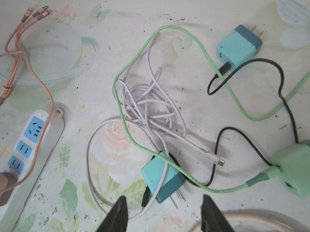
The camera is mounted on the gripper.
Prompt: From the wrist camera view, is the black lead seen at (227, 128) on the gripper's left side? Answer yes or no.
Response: No

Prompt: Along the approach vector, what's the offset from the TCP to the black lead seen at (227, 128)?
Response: About 12.5 centimetres.

